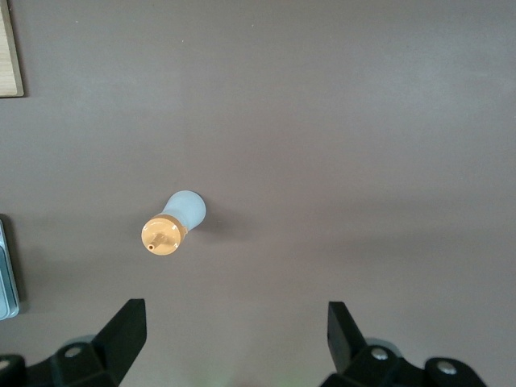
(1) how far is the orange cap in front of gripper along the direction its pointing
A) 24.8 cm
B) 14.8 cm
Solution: A
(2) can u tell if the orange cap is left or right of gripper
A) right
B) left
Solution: B
